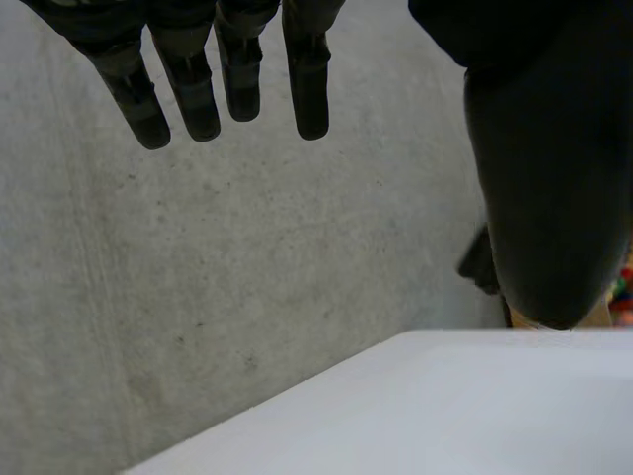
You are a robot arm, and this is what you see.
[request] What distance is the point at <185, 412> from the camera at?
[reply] 61.2 centimeters
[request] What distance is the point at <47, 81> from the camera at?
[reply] 56.9 centimeters
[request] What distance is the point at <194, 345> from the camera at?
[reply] 64.0 centimeters
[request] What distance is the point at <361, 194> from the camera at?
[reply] 97.4 centimeters
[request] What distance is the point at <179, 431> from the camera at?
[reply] 60.2 centimeters
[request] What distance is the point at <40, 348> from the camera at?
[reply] 50.9 centimeters
